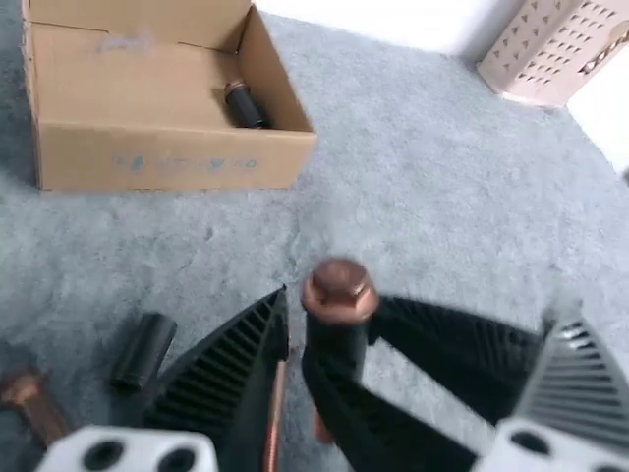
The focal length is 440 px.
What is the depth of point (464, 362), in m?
0.112
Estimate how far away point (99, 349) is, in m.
0.203
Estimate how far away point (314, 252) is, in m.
0.285
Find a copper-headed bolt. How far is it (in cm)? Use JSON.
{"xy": [336, 287], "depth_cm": 10.9}
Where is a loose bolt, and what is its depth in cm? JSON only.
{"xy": [25, 401], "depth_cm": 17.4}
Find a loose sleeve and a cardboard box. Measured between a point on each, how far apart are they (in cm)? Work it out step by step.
Loose sleeve: pixel (142, 348), depth ~ 19.9 cm
Cardboard box: pixel (168, 158), depth ~ 24.5 cm
Offset in the image plane ~ 9.3 cm
Depth offset = 24.5 - 19.9 = 4.6 cm
Distance = sqrt(offset in the image plane**2 + depth offset**2) = sqrt(9.3**2 + 4.6**2) = 10.4 cm
